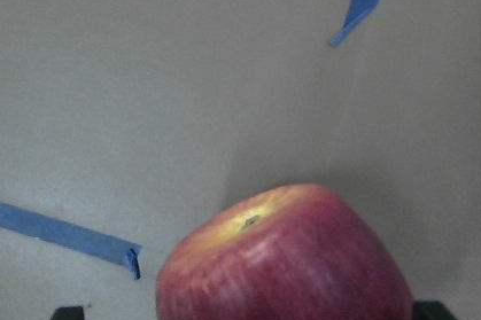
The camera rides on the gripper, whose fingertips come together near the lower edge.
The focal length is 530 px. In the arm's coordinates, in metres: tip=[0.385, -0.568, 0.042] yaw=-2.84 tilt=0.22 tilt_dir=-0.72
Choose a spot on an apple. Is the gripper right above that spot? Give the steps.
Apple: at (285, 301)
Going straight down, the gripper lands at: (243, 315)
Offset right in the image: about 0.013 m
Offset up in the image: about 0.007 m
Image right, in the arm's axes = (cos(yaw), sin(yaw)) = (cos(-2.84), sin(-2.84)) = (-0.955, -0.297)
Image up, in the arm's axes = (-sin(yaw), cos(yaw)) = (0.297, -0.955)
Move = offset right * image right + offset up * image up = 0.013 * (-0.955, -0.297) + 0.007 * (0.297, -0.955) = (-0.010, -0.011) m
Target = tip + move = (0.385, -0.568) + (-0.010, -0.011) = (0.375, -0.579) m
Distance to move = sqrt((-0.010)^2 + (-0.011)^2) = 0.015 m
Lined up (within 0.02 m)? 0.015 < 0.02, so yes
